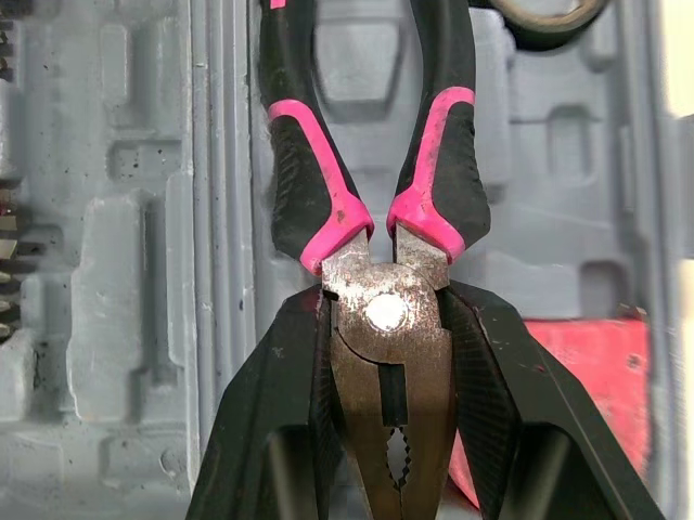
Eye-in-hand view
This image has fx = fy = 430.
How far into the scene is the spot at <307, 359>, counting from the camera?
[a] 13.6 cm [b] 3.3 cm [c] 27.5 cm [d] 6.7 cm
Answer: [d] 6.7 cm
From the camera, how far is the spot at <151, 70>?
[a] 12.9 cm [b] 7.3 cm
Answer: [a] 12.9 cm
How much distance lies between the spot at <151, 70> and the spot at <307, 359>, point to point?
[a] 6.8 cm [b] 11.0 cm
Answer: [b] 11.0 cm
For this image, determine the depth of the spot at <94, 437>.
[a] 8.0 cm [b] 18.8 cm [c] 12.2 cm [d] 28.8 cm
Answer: [c] 12.2 cm
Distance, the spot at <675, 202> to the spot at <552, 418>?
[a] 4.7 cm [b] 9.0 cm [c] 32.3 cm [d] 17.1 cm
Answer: [b] 9.0 cm
